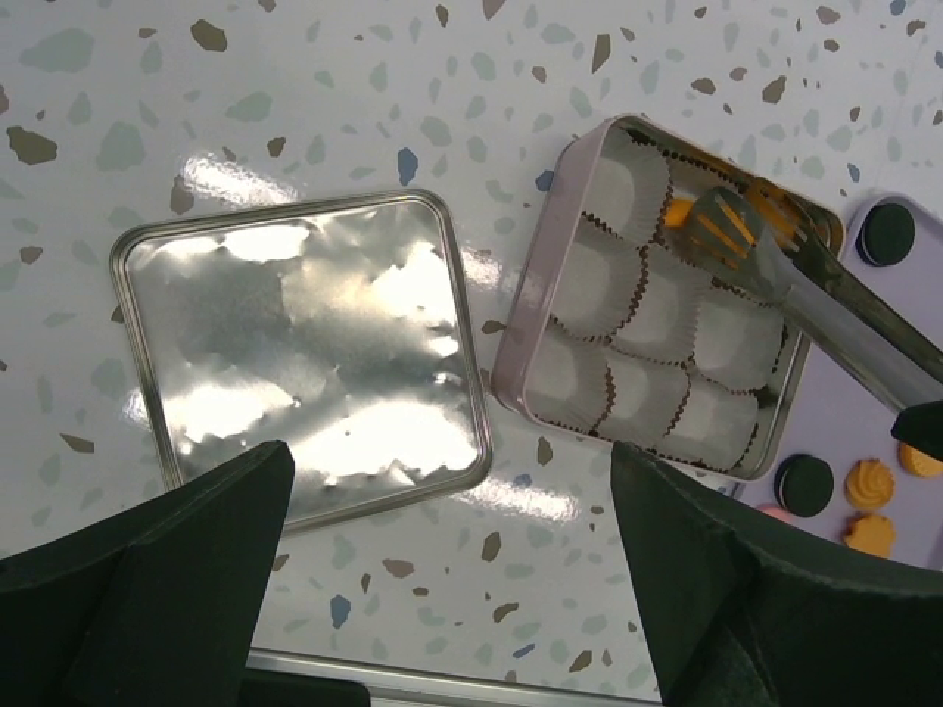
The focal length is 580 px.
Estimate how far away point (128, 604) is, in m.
0.077
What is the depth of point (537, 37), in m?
0.354
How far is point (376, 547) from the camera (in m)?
0.356
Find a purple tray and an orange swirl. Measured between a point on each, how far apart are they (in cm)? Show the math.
Purple tray: pixel (840, 426), depth ~ 44.2 cm
Orange swirl: pixel (870, 485), depth ~ 44.1 cm
Gap in the image plane ~ 5.1 cm
Depth gap = 44.2 - 44.1 = 0.1 cm
Total distance = sqrt(gap in the image plane**2 + depth gap**2) = sqrt(5.1**2 + 0.1**2) = 5.1 cm
